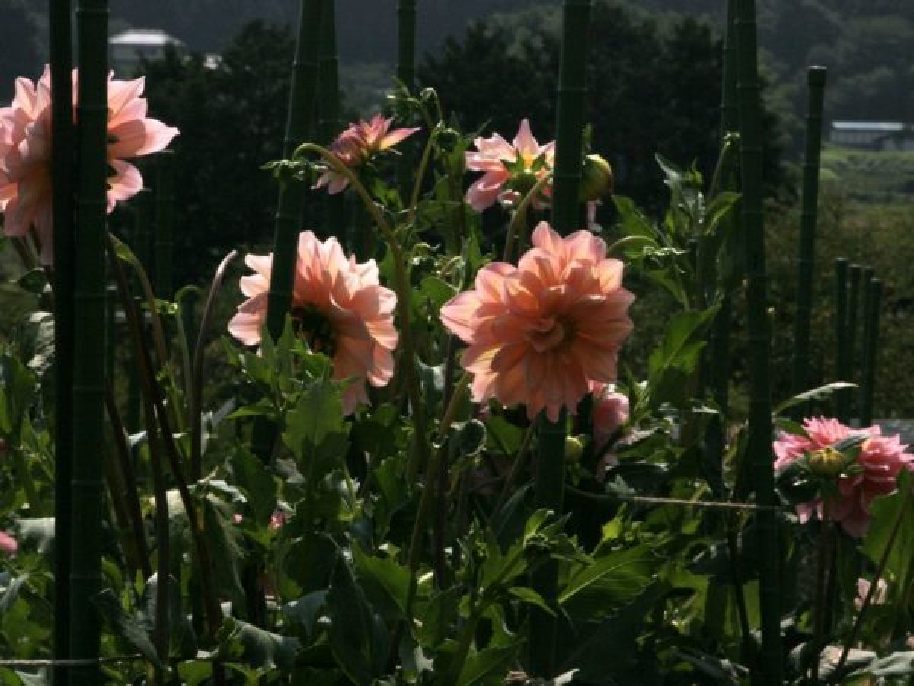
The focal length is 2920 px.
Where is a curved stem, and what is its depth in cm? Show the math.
Pixel: (200, 369)
Endpoints: (191, 476), (233, 250)
Size in the image = √((233 - 191)² + (476 - 250)²) = 230 px
Real size ≈ 18.9 cm
Distance = focal length × real size / size in the image = 2920 × 18.9 / 230 = 239.9 cm
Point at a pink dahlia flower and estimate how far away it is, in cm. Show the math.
Pixel: (544, 323)
Endpoints: (472, 398), (607, 258)
Size in the image = √((607 - 472)² + (398 - 258)²) = 194 px
Real size ≈ 15.5 cm
Distance = focal length × real size / size in the image = 2920 × 15.5 / 194 = 233.3 cm
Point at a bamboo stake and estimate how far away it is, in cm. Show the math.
Pixel: (808, 235)
Endpoints: (798, 415), (817, 67)
Size in the image = √((817 - 798)² + (415 - 67)²) = 349 px
Real size ≈ 37.8 cm
Distance = focal length × real size / size in the image = 2920 × 37.8 / 349 = 316.3 cm
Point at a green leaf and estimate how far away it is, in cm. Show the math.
Pixel: (884, 532)
Endpoints: (893, 586), (902, 470)
Size in the image = √((902 - 893)² + (586 - 470)²) = 116 px
Real size ≈ 11.0 cm
Distance = focal length × real size / size in the image = 2920 × 11.0 / 116 = 276.9 cm
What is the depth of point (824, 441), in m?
2.83
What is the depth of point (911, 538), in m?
2.79
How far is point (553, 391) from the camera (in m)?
2.33
